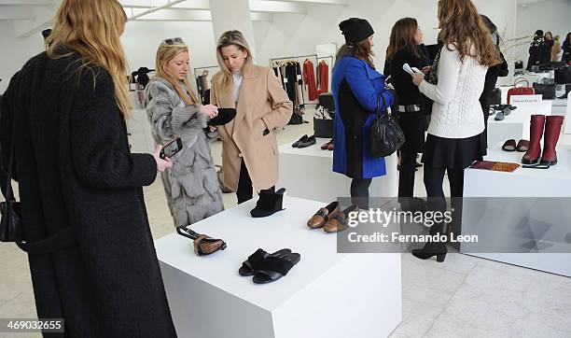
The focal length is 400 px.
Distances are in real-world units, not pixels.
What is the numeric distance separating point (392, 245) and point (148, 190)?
3.83 meters

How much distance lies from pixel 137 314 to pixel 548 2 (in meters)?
6.93

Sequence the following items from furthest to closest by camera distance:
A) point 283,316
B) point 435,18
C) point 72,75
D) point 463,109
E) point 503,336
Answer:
point 435,18
point 463,109
point 503,336
point 283,316
point 72,75

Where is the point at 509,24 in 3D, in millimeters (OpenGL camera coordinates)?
(3807, 2446, -6801)

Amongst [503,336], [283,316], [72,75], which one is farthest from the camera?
[503,336]

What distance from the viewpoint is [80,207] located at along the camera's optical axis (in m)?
1.07

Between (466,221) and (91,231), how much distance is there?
2242 mm

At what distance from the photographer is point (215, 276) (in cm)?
144

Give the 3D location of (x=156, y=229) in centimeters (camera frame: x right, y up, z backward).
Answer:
(-116, -54, -360)

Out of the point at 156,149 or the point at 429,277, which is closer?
the point at 156,149

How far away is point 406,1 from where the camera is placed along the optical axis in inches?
382

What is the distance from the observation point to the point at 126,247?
3.76ft

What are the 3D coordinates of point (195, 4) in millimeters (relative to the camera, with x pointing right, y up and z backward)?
(-2020, 3694, -8992)

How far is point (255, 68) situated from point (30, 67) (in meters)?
1.40

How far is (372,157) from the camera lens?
2.48 m

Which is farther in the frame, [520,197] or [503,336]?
[520,197]

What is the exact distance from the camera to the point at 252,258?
1.45 meters

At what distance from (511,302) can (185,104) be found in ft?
6.36

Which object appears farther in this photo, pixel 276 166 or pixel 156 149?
pixel 276 166

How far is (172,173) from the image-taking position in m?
1.99

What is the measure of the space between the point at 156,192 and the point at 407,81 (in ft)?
10.6

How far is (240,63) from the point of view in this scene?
228cm

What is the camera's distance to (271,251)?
1.57m
